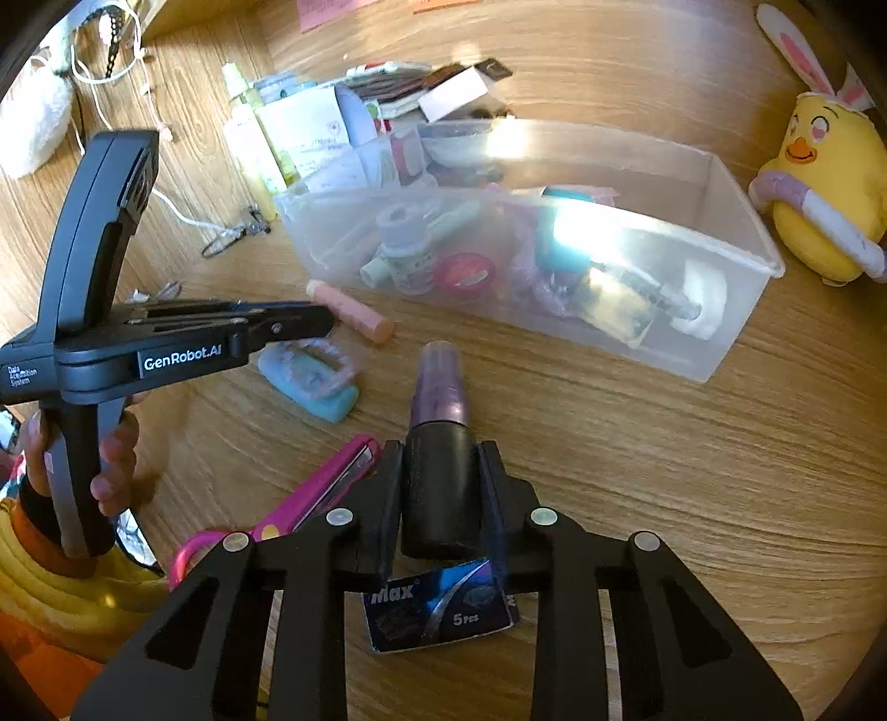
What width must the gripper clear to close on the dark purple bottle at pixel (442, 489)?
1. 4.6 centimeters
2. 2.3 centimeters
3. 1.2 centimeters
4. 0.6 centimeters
2. 2.3 centimeters
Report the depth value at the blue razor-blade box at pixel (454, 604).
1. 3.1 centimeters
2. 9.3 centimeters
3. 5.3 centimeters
2. 9.3 centimeters
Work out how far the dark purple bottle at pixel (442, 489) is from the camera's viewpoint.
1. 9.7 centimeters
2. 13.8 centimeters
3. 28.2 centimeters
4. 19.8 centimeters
1. 9.7 centimeters
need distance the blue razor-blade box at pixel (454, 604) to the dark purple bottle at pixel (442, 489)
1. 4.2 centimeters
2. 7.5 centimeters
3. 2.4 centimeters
1. 4.2 centimeters
